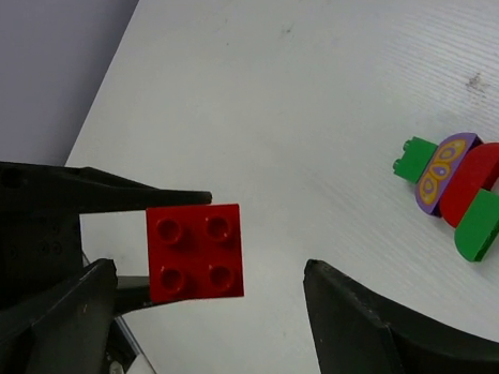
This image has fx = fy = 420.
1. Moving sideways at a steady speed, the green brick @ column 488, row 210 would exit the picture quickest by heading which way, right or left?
Right
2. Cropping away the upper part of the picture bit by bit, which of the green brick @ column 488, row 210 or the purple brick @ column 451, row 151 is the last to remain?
The green brick
